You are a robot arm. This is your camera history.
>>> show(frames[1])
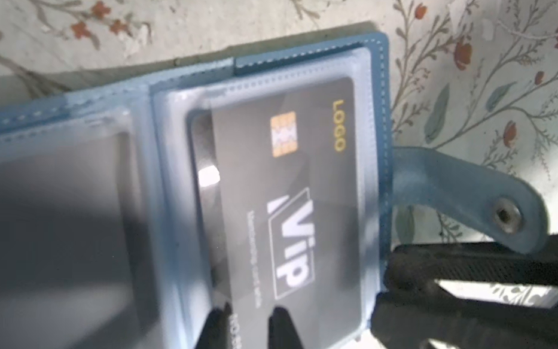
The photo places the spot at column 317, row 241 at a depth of 13 centimeters.
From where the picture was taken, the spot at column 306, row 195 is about 13 centimeters away.
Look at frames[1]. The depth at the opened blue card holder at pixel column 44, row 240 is 9 centimeters.
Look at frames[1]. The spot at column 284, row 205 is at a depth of 12 centimeters.
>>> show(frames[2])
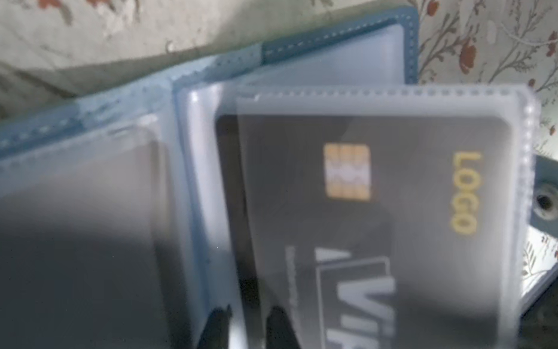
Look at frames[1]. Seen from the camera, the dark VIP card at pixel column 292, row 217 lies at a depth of 12 centimeters.
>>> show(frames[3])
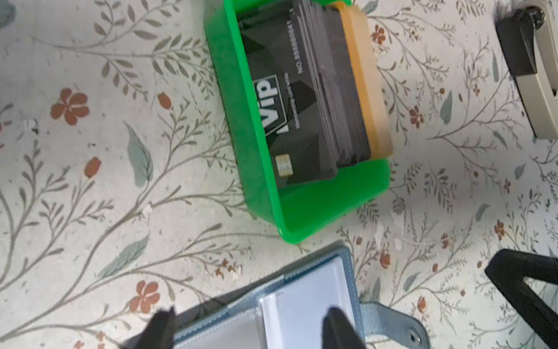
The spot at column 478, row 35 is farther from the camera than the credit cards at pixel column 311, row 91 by 21 centimeters.
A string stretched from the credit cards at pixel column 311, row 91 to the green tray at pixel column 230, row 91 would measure 4 centimeters.
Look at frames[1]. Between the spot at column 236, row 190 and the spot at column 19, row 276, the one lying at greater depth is the spot at column 236, row 190.
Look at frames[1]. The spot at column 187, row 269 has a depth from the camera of 11 centimeters.
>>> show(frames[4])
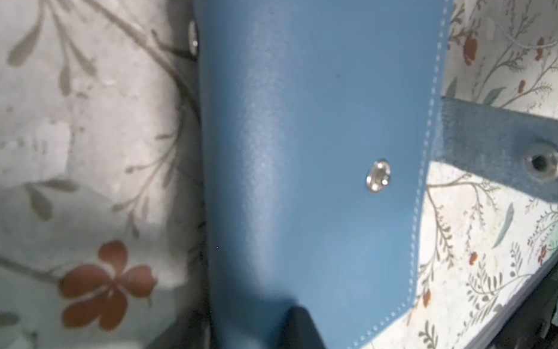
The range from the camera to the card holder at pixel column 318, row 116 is 8 centimeters.
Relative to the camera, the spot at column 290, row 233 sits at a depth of 9 centimeters.
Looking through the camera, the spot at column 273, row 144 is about 8 centimeters away.
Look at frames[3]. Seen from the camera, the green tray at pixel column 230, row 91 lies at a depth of 22 centimeters.
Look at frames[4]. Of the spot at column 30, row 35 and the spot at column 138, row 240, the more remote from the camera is the spot at column 138, row 240.
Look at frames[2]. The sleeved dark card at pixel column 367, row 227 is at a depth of 8 centimeters.
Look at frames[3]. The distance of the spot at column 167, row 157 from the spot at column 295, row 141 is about 7 centimeters.
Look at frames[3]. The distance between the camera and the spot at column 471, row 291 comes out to 40 centimeters.
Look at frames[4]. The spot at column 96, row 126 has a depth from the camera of 7 centimeters.
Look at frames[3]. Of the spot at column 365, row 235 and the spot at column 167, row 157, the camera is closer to the spot at column 167, row 157.
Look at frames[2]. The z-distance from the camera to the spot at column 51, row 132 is 7 centimeters.
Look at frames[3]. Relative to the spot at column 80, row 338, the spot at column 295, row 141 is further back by 3 centimeters.
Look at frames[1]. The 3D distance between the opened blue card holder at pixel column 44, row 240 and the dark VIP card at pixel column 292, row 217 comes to 7 centimeters.
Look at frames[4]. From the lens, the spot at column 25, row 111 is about 6 centimeters away.
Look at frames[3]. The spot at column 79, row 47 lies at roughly 18 centimeters from the camera.
